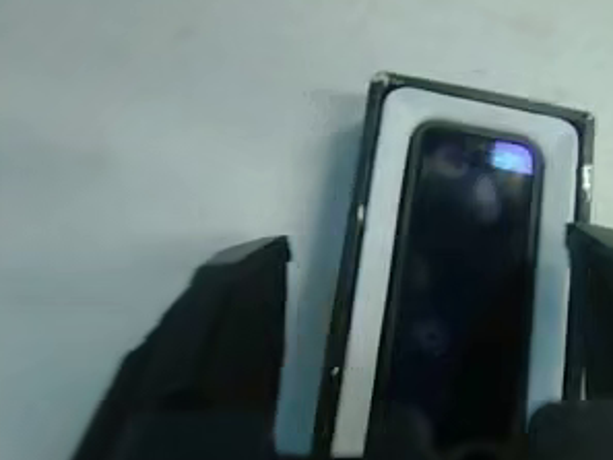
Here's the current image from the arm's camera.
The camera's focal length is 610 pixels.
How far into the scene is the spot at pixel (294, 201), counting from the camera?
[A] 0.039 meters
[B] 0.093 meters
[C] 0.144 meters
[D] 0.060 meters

C

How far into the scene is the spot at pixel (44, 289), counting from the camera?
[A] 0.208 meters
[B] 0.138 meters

B

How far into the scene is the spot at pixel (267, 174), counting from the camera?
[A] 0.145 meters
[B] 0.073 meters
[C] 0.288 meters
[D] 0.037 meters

A

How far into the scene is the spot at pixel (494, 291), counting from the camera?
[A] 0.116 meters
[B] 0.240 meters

A

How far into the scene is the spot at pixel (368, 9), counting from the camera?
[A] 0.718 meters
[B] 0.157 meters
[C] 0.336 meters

B

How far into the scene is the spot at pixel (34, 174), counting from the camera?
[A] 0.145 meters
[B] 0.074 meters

A

